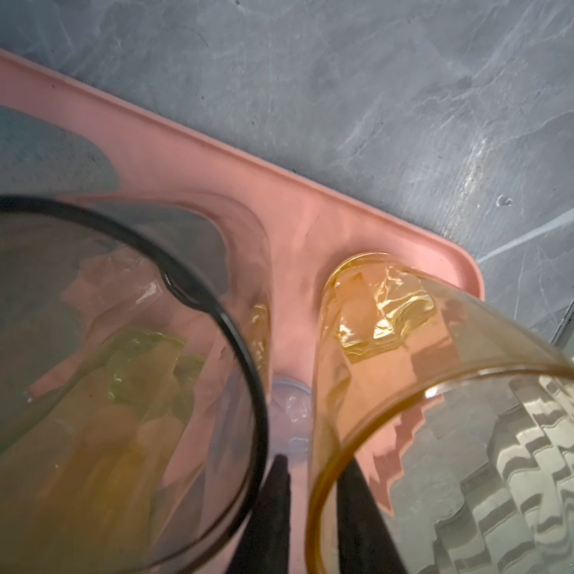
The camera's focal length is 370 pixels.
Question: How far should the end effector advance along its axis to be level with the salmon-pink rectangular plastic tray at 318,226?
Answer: 129 mm

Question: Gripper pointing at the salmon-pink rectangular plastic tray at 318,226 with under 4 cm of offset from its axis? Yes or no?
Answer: yes

